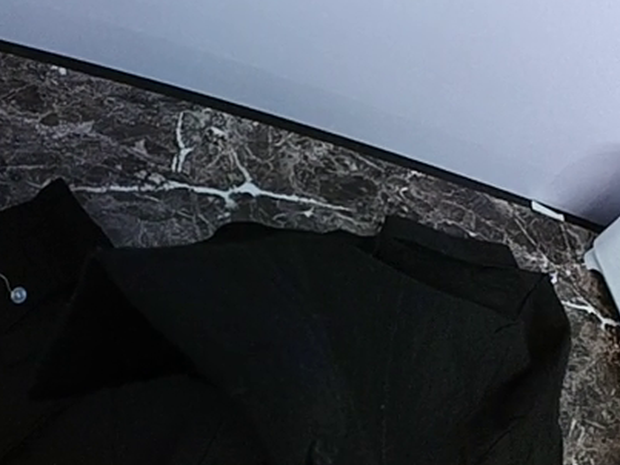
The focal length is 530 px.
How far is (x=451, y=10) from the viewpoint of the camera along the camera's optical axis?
44.7 cm

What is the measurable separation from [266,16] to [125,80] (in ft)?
0.501

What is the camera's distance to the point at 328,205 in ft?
1.641

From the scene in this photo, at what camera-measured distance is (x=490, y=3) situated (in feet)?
1.442

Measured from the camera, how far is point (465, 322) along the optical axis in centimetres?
47.4

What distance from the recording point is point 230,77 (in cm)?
51.3

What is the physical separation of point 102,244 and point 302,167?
0.217m

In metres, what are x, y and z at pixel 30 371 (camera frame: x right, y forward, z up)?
(-0.181, 0.304, -0.094)

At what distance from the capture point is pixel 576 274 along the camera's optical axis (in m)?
0.616

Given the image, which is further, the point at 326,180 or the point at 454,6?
the point at 326,180

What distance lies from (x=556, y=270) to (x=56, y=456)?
56.6 cm

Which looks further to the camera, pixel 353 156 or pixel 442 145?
pixel 442 145

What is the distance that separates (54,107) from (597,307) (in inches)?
25.84

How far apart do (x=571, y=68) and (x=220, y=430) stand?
485 mm

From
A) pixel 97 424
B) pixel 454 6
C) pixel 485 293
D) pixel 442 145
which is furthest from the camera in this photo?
pixel 442 145

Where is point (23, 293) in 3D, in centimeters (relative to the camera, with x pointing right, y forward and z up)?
(-19.5, 32.4, -4.4)

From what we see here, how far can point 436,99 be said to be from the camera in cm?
54.1

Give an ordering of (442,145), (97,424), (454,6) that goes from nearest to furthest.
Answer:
(97,424) < (454,6) < (442,145)

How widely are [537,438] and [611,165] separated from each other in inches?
15.33

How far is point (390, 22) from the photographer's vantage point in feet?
1.507

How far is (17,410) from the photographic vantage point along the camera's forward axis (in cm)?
28.8

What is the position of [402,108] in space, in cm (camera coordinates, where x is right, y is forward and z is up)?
(10.0, 55.0, 13.2)

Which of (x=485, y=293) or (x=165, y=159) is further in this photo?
(x=485, y=293)
